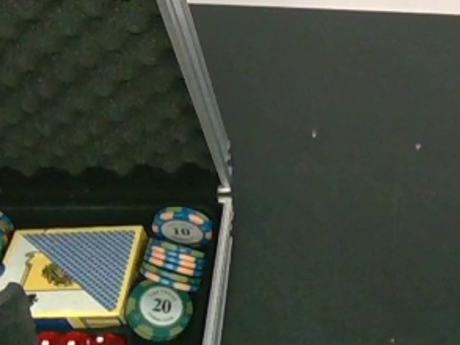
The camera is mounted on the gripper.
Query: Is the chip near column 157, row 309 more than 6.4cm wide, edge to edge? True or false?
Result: false
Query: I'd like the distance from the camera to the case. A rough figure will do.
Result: 34cm
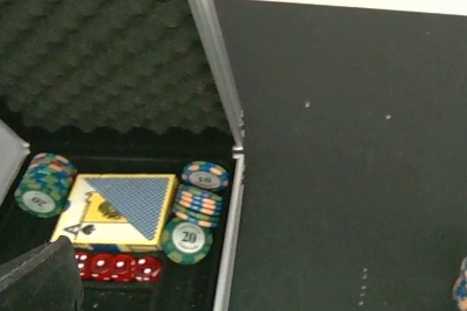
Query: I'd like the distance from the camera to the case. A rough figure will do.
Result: 30cm
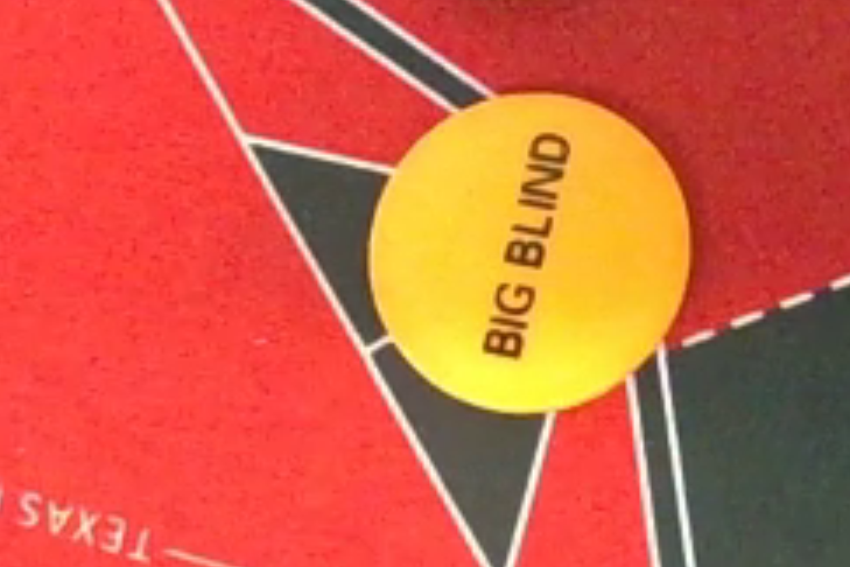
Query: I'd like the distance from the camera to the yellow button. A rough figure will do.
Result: 21cm
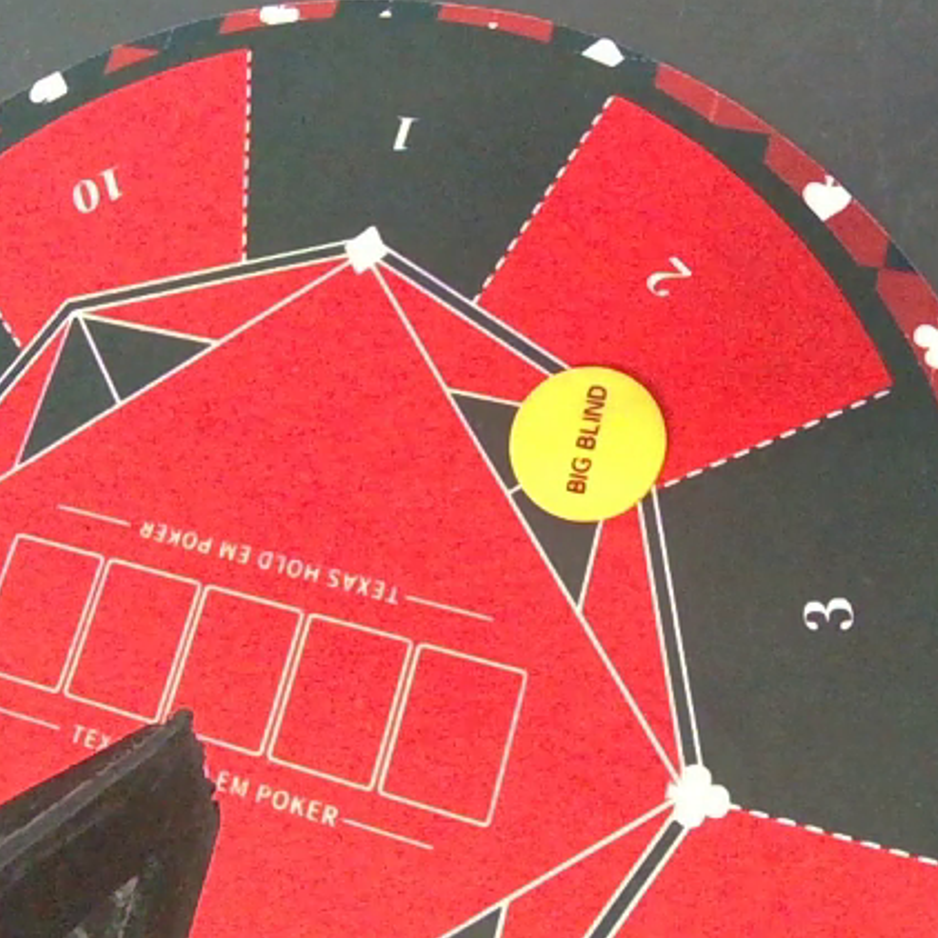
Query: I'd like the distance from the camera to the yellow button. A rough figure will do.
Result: 27cm
